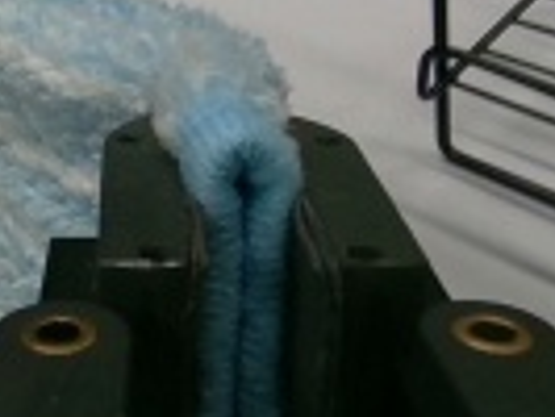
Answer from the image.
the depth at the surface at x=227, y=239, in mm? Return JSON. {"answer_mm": 88}
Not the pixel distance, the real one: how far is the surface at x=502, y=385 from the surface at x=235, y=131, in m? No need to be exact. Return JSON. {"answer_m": 0.04}
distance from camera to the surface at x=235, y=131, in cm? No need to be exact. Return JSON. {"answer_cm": 9}
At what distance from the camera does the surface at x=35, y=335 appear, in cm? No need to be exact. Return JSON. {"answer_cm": 7}
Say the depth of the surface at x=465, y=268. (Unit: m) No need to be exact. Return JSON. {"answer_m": 0.27}
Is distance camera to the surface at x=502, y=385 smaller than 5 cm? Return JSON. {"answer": false}
